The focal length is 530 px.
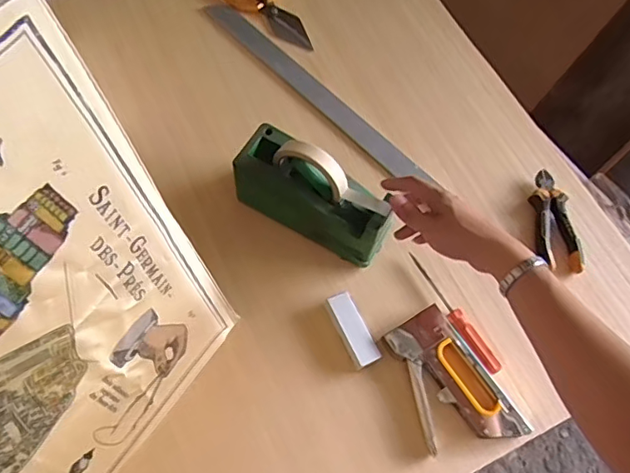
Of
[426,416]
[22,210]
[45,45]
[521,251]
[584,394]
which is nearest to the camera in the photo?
[45,45]

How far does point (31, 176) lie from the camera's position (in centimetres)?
33.0

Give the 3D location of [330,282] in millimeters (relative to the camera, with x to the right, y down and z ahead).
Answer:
(20, 59, 677)

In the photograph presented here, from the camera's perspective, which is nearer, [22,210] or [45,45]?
[45,45]

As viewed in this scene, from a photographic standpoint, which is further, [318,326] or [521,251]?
[318,326]

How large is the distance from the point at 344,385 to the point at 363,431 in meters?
0.055

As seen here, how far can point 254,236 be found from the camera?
27.51 inches

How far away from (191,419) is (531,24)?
1.311 metres

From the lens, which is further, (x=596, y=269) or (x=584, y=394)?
(x=596, y=269)

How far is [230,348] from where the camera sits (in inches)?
24.98

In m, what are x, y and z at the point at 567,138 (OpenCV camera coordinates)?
(0.721, -0.279, 1.520)

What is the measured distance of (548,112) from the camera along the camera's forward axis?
1.506 meters

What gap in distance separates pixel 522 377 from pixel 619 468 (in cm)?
23.7

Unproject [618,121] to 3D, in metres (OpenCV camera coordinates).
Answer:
(0.803, -0.305, 1.413)

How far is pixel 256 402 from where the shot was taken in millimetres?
613

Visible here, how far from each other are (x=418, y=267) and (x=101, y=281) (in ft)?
1.327

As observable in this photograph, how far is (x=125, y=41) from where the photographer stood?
82.9 centimetres

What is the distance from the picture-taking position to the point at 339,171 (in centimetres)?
61.7

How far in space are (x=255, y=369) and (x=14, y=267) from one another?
336 mm

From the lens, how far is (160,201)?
0.442 metres

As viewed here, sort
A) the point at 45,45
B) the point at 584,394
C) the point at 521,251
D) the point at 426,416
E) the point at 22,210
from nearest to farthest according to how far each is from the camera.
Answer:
the point at 45,45 < the point at 22,210 < the point at 584,394 < the point at 521,251 < the point at 426,416

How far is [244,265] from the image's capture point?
682 millimetres

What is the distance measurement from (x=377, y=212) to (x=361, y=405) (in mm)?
225
